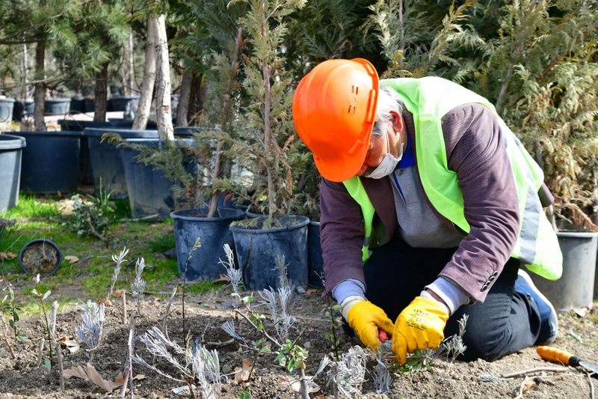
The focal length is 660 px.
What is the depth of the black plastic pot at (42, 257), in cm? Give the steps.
Edges: (17, 257), (62, 257)
Real size ≈ 30.4 cm
Size in the image = 62 - 17 = 45 px
Distance = focal length · real size / size in the image = 660 · 30.4 / 45 = 445.9 cm
